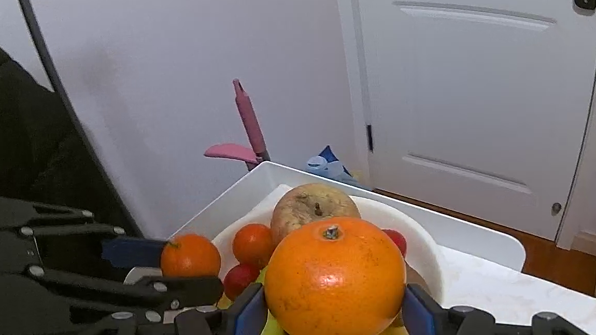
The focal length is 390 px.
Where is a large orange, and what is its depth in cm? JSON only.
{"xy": [333, 286], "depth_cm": 11.9}
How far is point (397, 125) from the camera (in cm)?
136.2
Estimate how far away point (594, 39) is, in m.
0.782
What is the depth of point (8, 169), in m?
0.393
